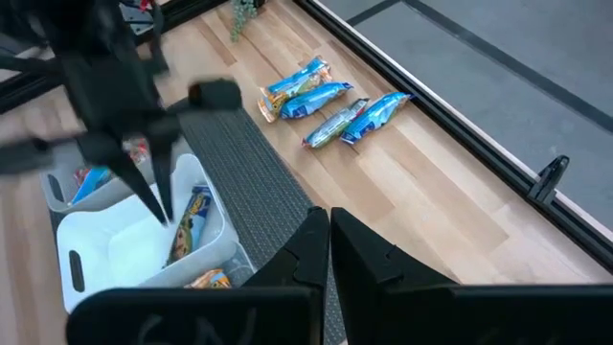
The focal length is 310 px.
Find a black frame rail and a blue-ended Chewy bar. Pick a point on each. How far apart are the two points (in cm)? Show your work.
Black frame rail: at (534, 190), depth ≈ 38.4 cm
Blue-ended Chewy bar: at (379, 113), depth ≈ 47.8 cm
Offset across the image ≈ 20.4 cm
Depth offset = 47.8 - 38.4 = 9.4 cm
Total distance = √(offset across the image² + depth offset²) = √(20.4² + 9.4²) = 22.5 cm
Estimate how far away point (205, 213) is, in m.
0.438
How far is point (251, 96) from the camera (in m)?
0.563
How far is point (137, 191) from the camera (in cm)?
25.5
